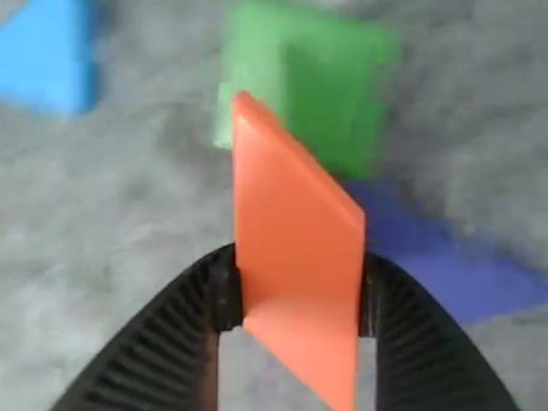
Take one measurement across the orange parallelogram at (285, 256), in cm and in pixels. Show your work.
Actual size: about 2.8 cm
Edges: (236, 258), (364, 254)
Size in the image = sqrt((364 - 236)^2 + (258 - 254)^2) = 128 px
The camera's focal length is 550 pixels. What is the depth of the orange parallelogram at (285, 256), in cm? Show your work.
Distance from the camera = focal length * actual size / size in the image = 550 * 2.8 / 128 = 12.0 cm
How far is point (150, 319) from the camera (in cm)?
9.8
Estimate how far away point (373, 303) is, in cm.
11.5
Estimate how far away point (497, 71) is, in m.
0.125
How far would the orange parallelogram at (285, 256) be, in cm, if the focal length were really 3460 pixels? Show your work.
Distance from the camera = focal length * actual size / size in the image = 3460 * 2.8 / 128 = 75.7 cm
